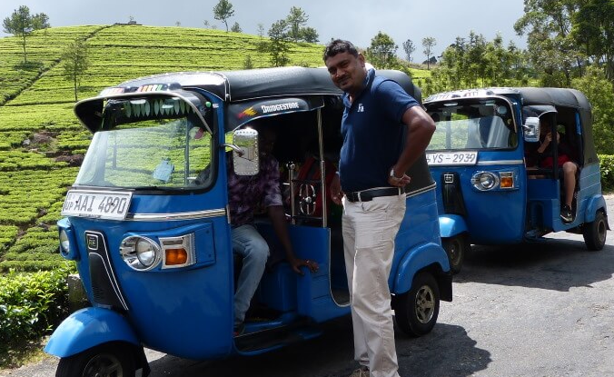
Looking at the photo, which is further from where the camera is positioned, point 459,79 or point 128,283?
point 459,79

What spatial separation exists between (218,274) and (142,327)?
0.72 meters

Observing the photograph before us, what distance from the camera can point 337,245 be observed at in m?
6.22

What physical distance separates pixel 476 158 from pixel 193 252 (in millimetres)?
5624

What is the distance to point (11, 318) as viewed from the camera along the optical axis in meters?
6.28

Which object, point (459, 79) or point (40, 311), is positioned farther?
point (459, 79)

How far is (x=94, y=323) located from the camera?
15.1 ft

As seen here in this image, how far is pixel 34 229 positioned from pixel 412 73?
52.2m

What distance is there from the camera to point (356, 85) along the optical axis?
4.62 metres

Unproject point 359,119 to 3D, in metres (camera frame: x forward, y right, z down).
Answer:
(4.60, 0.36, -0.48)

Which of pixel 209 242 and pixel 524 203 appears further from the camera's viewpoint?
pixel 524 203

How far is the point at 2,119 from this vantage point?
180 ft

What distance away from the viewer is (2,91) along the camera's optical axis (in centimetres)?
6812

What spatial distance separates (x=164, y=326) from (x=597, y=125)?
120ft

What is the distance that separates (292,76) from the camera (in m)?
5.39

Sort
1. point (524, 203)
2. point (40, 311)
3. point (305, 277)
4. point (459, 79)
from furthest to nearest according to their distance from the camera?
point (459, 79) → point (524, 203) → point (40, 311) → point (305, 277)

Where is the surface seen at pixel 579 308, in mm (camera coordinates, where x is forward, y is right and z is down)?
(7151, 2838, 1246)

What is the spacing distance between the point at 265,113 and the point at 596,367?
10.6 feet

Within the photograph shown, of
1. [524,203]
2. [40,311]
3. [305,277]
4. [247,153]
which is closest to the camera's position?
[247,153]

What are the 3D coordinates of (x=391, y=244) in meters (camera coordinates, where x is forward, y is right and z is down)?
(4.70, 0.59, 0.39)

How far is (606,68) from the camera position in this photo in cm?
5600

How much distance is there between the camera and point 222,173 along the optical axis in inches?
187

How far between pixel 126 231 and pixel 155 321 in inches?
26.9
